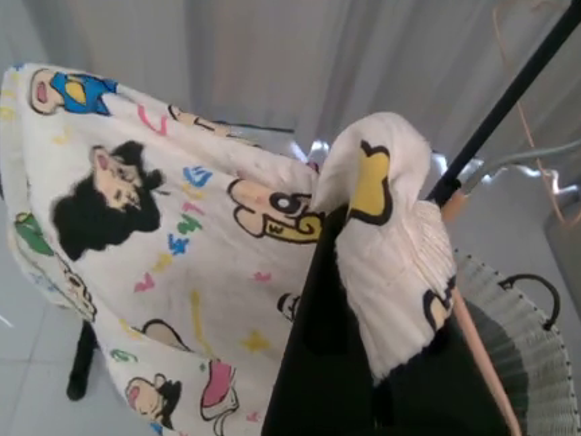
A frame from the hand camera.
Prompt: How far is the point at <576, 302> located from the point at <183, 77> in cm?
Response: Approximately 159 cm.

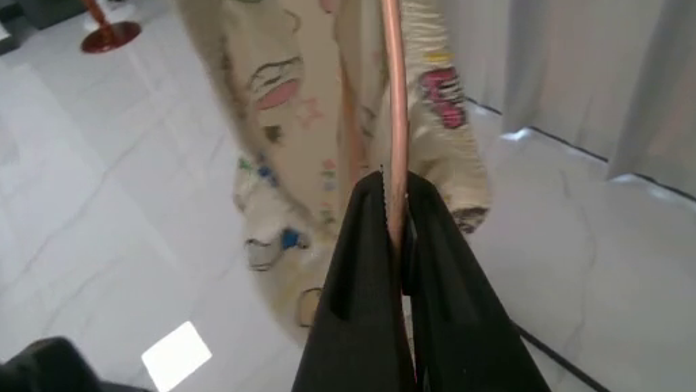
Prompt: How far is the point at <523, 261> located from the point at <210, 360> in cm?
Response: Approximately 94 cm.

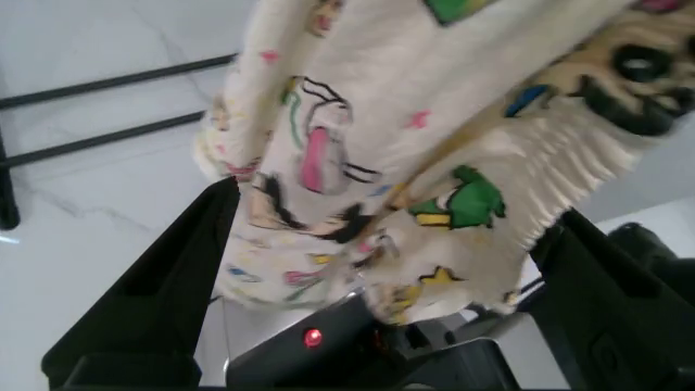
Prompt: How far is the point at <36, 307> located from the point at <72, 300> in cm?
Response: Approximately 6 cm.

